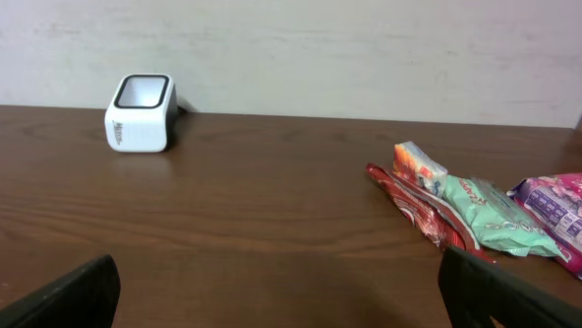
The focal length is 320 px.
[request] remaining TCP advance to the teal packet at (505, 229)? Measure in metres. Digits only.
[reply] 0.180
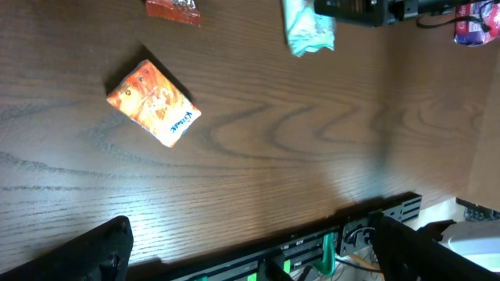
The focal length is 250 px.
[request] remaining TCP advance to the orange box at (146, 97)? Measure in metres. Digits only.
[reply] 0.156
